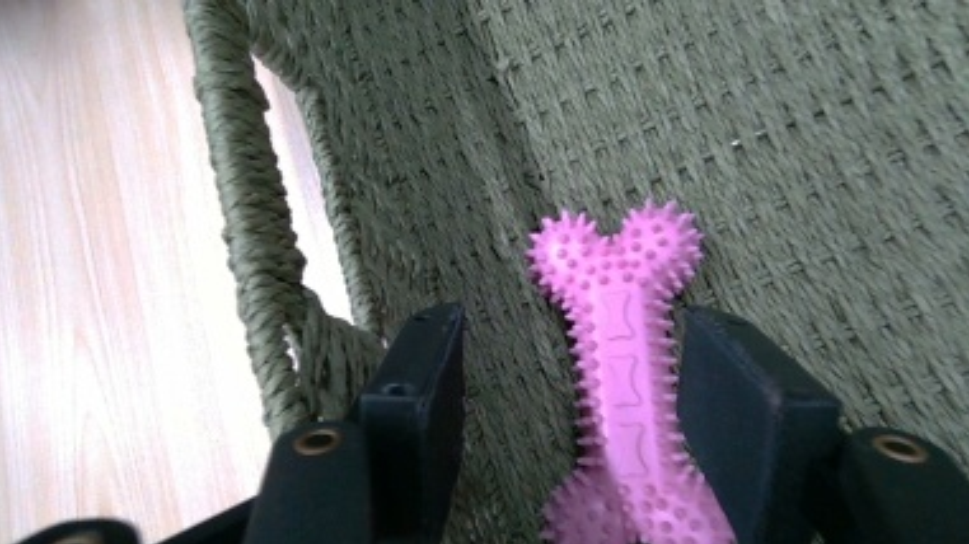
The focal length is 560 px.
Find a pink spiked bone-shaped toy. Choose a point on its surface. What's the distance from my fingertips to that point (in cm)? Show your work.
Where the fingertips would meet: pixel (561, 337), depth ~ 11.2 cm
Pink spiked bone-shaped toy: pixel (632, 496), depth ~ 16.2 cm
Forward = object depth - fingertip depth = 16.2 - 11.2 = 5.0 cm
Right of the fingertips ~ 2.5 cm
Down from the fingertips ~ 5.0 cm
Total distance = sqrt(forward**2 + right**2 + down**2) = sqrt(5.0**2 + 2.5**2 + 5.0**2) = 7.5 cm
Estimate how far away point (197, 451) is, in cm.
23.6
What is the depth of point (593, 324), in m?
0.174
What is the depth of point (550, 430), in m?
0.199
